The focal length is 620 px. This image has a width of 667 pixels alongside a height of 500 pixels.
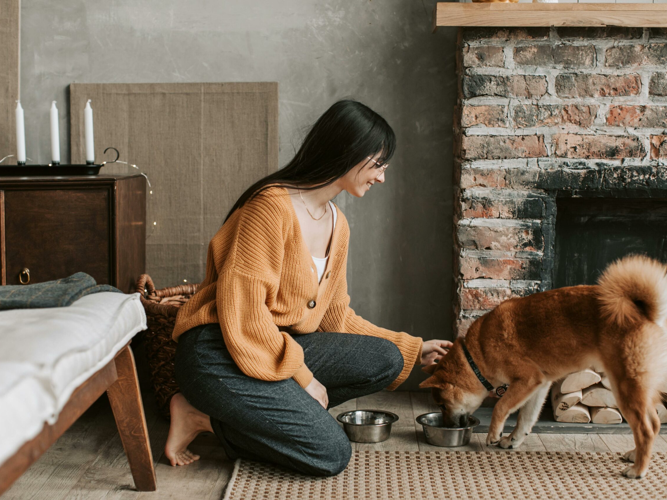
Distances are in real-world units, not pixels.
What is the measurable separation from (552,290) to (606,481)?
1.82 feet

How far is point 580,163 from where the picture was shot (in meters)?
2.15

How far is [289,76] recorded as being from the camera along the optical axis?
2.46m

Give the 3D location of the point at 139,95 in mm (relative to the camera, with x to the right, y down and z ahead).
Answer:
(-771, -615, 2470)

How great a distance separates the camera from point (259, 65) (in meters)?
2.46

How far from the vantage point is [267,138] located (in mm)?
2467

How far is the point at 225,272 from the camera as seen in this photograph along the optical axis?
1646mm

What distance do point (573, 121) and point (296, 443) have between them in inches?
56.4

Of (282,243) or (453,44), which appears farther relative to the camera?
(453,44)

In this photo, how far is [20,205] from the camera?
2.06 m

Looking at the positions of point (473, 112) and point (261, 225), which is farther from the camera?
point (473, 112)

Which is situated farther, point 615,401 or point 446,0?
point 446,0

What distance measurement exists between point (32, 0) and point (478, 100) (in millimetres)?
1792

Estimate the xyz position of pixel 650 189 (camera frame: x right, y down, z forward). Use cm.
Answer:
(110, -21, 214)

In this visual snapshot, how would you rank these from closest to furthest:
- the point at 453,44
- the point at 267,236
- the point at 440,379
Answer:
the point at 267,236
the point at 440,379
the point at 453,44

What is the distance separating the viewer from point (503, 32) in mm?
2149

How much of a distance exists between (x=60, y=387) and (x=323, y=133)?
106 centimetres

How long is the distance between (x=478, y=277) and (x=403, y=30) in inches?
39.5

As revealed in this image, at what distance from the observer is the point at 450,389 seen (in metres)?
1.95

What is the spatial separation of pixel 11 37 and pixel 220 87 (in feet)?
2.76

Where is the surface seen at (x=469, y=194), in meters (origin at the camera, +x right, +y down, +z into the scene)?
(0.49, -0.20, 2.21)

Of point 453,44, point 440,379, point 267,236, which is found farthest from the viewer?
point 453,44

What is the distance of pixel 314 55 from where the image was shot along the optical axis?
244 cm
